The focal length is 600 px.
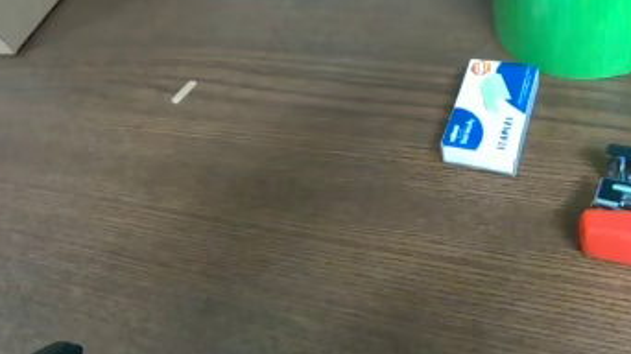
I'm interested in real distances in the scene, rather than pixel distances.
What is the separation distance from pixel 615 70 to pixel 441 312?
13.6cm

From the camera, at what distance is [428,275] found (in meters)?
0.23

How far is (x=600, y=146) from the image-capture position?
0.24m

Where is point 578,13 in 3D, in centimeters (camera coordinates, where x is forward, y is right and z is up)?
(23.5, 10.9, 6.8)

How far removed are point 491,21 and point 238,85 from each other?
0.455ft

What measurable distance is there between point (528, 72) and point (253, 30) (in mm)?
169

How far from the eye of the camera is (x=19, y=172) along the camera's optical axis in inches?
13.29

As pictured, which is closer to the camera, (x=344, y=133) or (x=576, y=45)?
(x=576, y=45)

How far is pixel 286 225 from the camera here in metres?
0.26

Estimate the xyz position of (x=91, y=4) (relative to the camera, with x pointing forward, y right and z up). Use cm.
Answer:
(42.3, -15.2, 11.9)

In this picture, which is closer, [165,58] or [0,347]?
[0,347]

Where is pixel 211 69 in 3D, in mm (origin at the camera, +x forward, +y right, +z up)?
(344, -58, 61)

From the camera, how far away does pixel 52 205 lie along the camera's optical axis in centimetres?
31.5

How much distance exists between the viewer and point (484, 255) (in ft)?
0.74

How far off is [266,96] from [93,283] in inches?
4.77

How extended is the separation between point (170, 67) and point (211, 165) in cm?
8.8

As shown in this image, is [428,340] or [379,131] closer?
[428,340]

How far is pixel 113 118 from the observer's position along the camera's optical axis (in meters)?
0.34

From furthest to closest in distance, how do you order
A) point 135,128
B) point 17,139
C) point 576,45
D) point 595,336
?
point 17,139 → point 135,128 → point 576,45 → point 595,336

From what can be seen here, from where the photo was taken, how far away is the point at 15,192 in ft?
1.08

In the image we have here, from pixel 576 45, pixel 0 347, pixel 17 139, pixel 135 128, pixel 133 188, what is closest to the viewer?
pixel 576 45

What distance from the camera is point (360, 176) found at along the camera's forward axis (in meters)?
0.27

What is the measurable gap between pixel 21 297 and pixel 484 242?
206 mm
